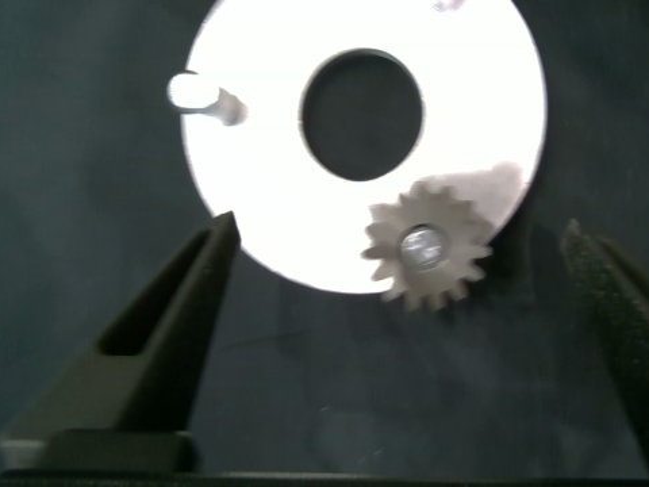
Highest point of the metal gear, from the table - 4.5 cm
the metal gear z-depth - 13.5 cm
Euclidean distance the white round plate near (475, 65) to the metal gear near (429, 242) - 7.4 cm
